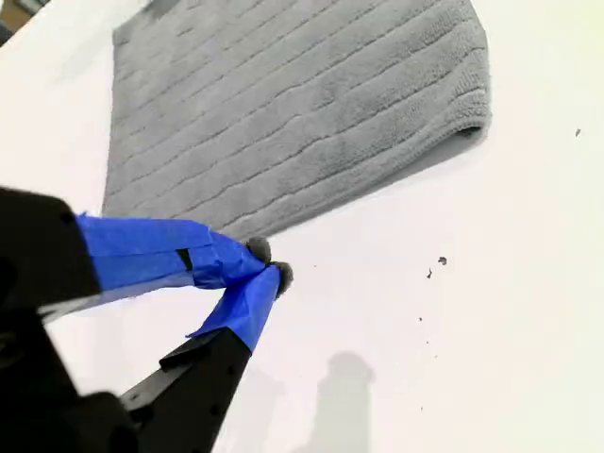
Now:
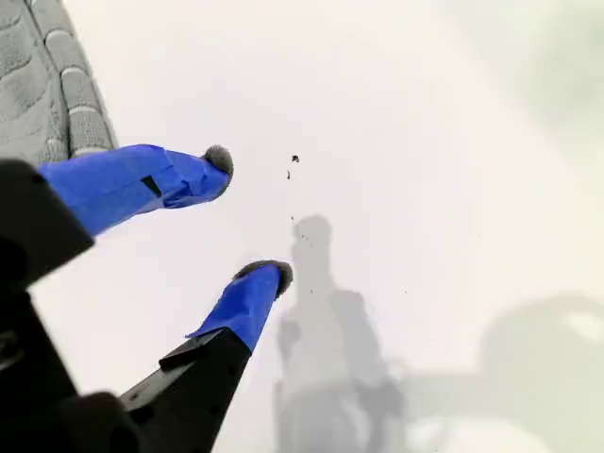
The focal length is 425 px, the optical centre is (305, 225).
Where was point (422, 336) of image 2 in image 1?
out of view
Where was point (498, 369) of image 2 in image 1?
out of view
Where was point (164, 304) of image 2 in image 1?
hidden
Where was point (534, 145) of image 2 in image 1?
out of view
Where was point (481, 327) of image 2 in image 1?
out of view
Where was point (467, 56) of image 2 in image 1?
out of view
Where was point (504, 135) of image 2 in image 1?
out of view
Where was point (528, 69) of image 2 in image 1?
out of view
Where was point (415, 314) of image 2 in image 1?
out of view
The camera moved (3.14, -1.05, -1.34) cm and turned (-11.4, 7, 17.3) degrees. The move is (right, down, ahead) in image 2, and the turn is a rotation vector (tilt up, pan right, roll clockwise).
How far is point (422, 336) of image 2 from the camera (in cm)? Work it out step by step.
Match in image 1: out of view, so can't triangulate
Depth ≈ 17.8 cm
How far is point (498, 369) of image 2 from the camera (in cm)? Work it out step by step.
Match in image 1: out of view, so can't triangulate
Depth ≈ 16.9 cm
